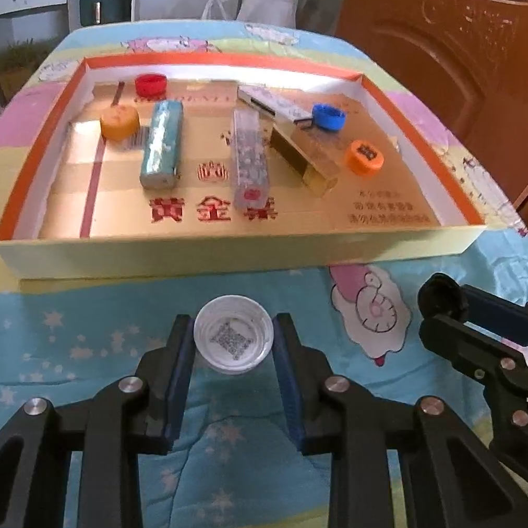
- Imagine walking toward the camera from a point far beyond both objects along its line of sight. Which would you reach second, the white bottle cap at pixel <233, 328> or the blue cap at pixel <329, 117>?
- the white bottle cap
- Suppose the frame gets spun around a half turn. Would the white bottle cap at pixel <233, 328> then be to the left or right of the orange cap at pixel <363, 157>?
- right
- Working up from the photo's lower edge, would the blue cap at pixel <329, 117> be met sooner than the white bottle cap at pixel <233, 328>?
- no
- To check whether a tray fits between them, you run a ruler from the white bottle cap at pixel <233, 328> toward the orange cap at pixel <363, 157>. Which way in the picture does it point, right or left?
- right
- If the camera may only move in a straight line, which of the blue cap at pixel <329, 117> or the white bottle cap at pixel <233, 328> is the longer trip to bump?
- the blue cap
